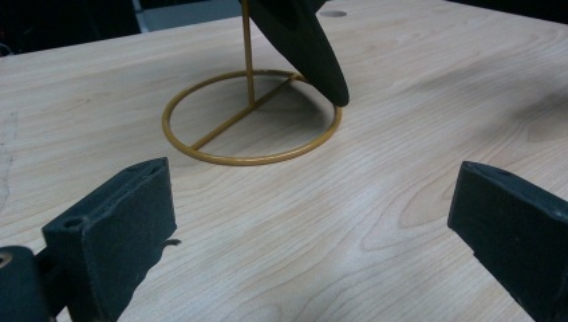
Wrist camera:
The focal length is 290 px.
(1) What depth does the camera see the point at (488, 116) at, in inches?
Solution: The depth is 10.0 in.
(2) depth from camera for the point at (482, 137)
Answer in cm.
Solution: Somewhere near 22.9 cm.
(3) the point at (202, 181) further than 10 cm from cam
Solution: Yes.
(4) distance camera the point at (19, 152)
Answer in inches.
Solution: That's 9.0 in.
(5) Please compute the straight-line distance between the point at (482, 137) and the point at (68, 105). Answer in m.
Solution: They're about 0.376 m apart.
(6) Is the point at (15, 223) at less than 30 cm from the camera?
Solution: Yes.
